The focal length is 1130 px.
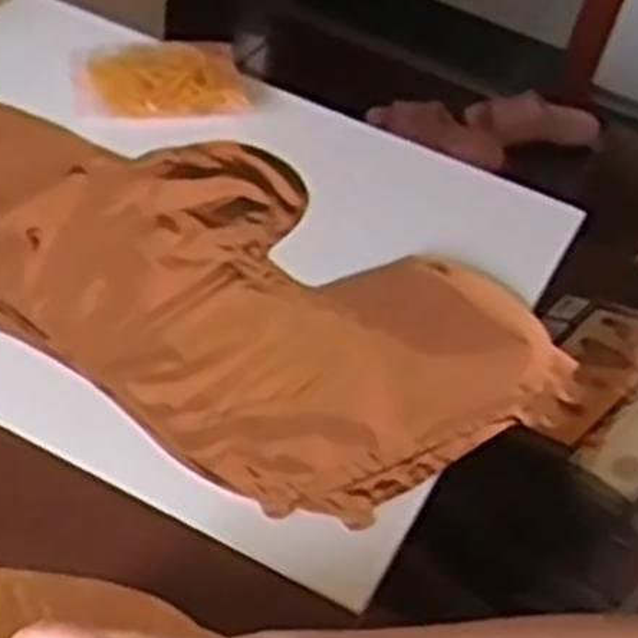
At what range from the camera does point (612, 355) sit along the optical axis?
89.5 centimetres

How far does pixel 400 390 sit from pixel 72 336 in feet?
0.56

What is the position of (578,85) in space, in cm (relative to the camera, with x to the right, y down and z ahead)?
(49.5, -44.5, 230.2)

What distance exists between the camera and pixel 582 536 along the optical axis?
32.50 inches

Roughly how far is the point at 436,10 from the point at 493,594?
1910mm

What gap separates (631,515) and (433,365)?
266 mm

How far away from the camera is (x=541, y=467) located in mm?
804

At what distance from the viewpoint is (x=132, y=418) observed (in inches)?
21.29

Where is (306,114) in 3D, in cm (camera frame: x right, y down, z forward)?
(-0.9, -13.1, 74.5)

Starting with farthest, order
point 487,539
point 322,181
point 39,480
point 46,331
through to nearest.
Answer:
1. point 487,539
2. point 322,181
3. point 46,331
4. point 39,480

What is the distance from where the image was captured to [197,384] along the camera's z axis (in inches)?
22.28

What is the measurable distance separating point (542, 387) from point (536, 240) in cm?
12.7

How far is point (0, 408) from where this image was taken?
534 millimetres

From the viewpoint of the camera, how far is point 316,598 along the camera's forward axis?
493 millimetres

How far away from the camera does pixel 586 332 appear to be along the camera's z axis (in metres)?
0.93

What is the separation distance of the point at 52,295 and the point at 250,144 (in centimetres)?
19.0

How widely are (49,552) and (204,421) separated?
0.354ft

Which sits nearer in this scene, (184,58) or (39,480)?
(39,480)

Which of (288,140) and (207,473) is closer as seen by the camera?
(207,473)

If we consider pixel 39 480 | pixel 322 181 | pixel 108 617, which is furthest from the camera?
pixel 322 181

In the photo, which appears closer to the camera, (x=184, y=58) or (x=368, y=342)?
(x=368, y=342)

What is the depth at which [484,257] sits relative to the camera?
69.2 centimetres

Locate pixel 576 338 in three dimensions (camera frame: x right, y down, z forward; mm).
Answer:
(203, 17, 927)
